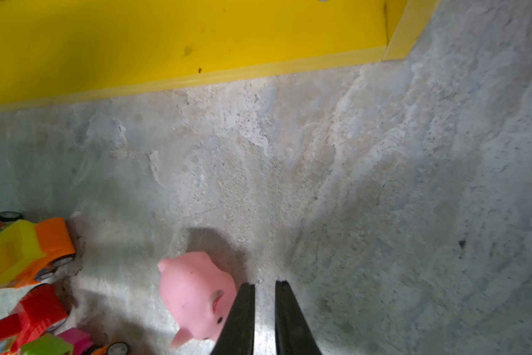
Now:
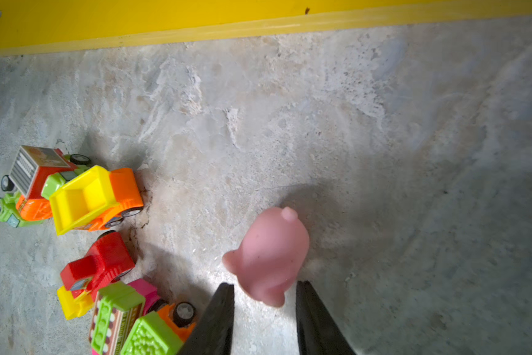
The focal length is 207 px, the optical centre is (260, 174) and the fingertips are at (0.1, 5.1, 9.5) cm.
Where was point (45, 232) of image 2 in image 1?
out of view
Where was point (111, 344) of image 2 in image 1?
out of view
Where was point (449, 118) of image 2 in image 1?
[311, 142]
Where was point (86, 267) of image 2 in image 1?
[8, 327]
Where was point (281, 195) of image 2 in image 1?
[198, 221]
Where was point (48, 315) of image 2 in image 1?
out of view
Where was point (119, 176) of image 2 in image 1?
[46, 227]
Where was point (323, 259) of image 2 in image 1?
[236, 271]
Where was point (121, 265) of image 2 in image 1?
[50, 317]
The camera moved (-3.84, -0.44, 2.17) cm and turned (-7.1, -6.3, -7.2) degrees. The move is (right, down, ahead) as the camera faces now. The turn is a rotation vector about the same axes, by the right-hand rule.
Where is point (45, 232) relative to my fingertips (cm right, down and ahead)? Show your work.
Match in image 1: out of view, so can't triangulate
Depth: about 19.5 cm
Right of the camera: about -20.3 cm
Down from the camera: about 5.1 cm
From the fingertips = (right, down, depth) - fingertips = (-20.3, 5.1, 19.5) - (0.1, 5.1, 9.5) = (-20.4, 0.0, 10.0) cm
Between the fingers? no
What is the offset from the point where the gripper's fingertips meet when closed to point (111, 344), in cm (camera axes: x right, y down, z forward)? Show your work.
Match in image 1: out of view, so can't triangulate
Depth: about 11.2 cm
Right of the camera: about -8.1 cm
Down from the camera: about 8.6 cm
From the fingertips = (right, down, depth) - fingertips = (-8.1, 8.6, 11.2) - (0.1, 5.1, 9.5) = (-8.2, 3.5, 1.7) cm
Between the fingers? no
